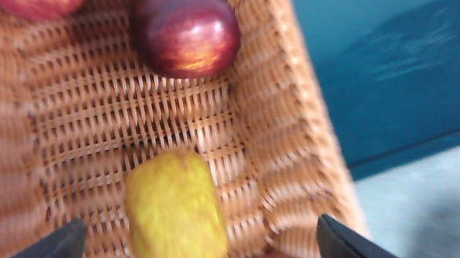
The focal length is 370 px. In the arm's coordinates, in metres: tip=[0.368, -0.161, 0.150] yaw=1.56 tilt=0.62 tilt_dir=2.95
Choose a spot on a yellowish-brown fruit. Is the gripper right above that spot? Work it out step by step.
Yellowish-brown fruit: at (176, 218)
Spot straight below the gripper: (188, 229)
Gap right in the image ~ -0.006 m
Gap up in the image ~ 0.006 m
Image right, in the arm's axes = (cos(yaw), sin(yaw)) = (cos(1.56), sin(1.56)) = (0.011, 1.000)
Image up, in the arm's axes = (-sin(yaw), cos(yaw)) = (-1.000, 0.011)
Move = gap right * image right + gap up * image up = -0.006 * (0.011, 1.000) + 0.006 * (-1.000, 0.011) = (-0.006, -0.006) m
Goal = tip + move = (0.368, -0.161) + (-0.006, -0.006) = (0.362, -0.167) m
Length of the move = sqrt((-0.006)**2 + (-0.006)**2) = 0.008 m
Lined up (within 0.02 m)? 0.008 < 0.02, so yes
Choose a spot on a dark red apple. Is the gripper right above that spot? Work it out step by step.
Dark red apple: at (186, 24)
Spot straight below the gripper: (188, 229)
Gap right in the image ~ -0.002 m
Gap up in the image ~ 0.108 m
Image right, in the arm's axes = (cos(yaw), sin(yaw)) = (cos(1.56), sin(1.56)) = (0.011, 1.000)
Image up, in the arm's axes = (-sin(yaw), cos(yaw)) = (-1.000, 0.011)
Move = gap right * image right + gap up * image up = -0.002 * (0.011, 1.000) + 0.108 * (-1.000, 0.011) = (-0.108, -0.001) m
Goal = tip + move = (0.368, -0.161) + (-0.108, -0.001) = (0.260, -0.162) m
Length of the move = sqrt((-0.108)**2 + (-0.001)**2) = 0.108 m
Lined up (within 0.02 m)? 0.108 >= 0.02, so no
